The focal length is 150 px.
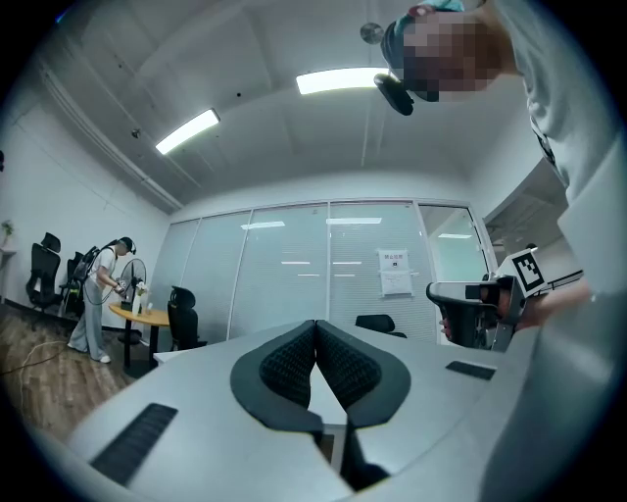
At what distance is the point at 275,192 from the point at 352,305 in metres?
2.02

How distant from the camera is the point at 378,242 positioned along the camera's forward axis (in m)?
1.72

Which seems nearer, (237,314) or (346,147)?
(237,314)

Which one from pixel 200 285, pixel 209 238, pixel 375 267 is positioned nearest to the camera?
pixel 375 267

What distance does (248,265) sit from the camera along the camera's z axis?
189.3cm

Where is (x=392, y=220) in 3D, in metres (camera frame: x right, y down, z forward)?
(1.020, -0.393, 1.797)

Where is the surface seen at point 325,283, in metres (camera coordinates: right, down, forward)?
(0.124, 0.383, 1.639)

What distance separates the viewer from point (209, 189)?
109.41 inches

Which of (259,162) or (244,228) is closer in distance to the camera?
(244,228)

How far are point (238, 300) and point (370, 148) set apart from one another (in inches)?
132.33

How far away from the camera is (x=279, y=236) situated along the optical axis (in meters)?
1.97

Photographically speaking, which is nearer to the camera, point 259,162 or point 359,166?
point 359,166

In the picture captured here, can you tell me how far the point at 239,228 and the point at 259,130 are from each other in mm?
1898

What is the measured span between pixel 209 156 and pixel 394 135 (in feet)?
12.70

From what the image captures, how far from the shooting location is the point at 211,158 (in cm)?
263.8

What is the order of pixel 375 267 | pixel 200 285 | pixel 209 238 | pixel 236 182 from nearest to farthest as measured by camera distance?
pixel 375 267 < pixel 200 285 < pixel 209 238 < pixel 236 182

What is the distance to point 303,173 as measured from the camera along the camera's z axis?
2382 mm

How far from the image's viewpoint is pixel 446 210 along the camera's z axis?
1844 millimetres

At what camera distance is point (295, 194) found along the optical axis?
220.5 cm

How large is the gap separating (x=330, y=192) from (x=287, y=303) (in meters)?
1.64

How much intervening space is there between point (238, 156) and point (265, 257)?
2.49 metres

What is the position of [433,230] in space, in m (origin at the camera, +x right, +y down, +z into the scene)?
(1.706, -0.274, 1.785)

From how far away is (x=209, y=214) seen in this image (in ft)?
8.01
